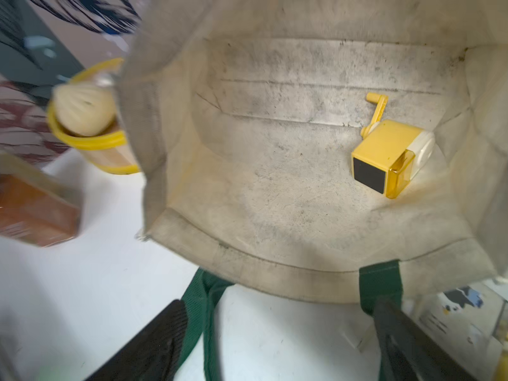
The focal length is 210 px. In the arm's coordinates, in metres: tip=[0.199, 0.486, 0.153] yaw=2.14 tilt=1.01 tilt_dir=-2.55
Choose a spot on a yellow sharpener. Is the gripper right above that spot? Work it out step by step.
Yellow sharpener: pixel (392, 152)
Going straight down, the gripper lands at: (287, 320)
Offset right in the picture ≈ 0.119 m
Offset up in the picture ≈ 0.151 m
Picture right, in the arm's axes = (cos(yaw), sin(yaw)) = (cos(2.14), sin(2.14)) = (-0.539, 0.842)
Picture up, in the arm's axes = (-sin(yaw), cos(yaw)) = (-0.842, -0.539)
Move = offset right * picture right + offset up * picture up = 0.119 * (-0.539, 0.842) + 0.151 * (-0.842, -0.539) = (-0.191, 0.019) m
Target = tip + move = (0.199, 0.486) + (-0.191, 0.019) = (0.008, 0.505) m
Distance to move = sqrt((-0.191)^2 + 0.019^2) = 0.192 m
Lined up (within 0.02 m)? 0.192 >= 0.02, so no
